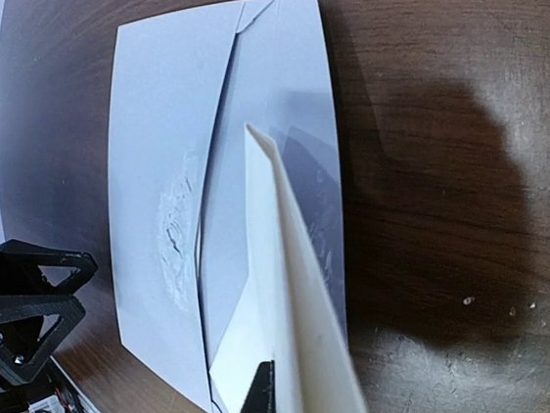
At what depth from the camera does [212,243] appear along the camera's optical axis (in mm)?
142

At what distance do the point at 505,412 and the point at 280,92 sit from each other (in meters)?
0.144

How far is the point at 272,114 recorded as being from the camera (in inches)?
4.51

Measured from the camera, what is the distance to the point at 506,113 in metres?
0.076

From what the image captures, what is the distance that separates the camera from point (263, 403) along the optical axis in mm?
69

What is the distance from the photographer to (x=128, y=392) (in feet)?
0.792

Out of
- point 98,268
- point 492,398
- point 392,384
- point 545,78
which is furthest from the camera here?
point 98,268

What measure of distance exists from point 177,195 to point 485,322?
13.5 cm

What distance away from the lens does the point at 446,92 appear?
3.32 inches

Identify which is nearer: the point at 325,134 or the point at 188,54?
the point at 325,134

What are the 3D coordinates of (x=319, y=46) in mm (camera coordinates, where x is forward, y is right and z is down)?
(101, 15, -53)

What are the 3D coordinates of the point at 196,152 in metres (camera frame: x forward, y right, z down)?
(0.138, -0.034, -0.023)

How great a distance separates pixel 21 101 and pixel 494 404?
1.552 feet

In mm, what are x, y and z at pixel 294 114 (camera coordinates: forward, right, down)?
(110, 7, -31)

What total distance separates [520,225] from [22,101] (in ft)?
1.431

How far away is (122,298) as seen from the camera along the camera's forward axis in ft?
0.666

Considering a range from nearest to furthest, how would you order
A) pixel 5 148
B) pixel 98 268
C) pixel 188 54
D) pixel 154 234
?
pixel 188 54, pixel 154 234, pixel 98 268, pixel 5 148

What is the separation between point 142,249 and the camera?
0.175m

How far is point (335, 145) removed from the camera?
0.343 feet

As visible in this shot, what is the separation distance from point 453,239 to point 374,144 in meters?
0.038

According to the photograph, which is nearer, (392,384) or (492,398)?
(492,398)

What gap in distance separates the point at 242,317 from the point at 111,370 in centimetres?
20.4

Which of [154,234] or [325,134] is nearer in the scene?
[325,134]
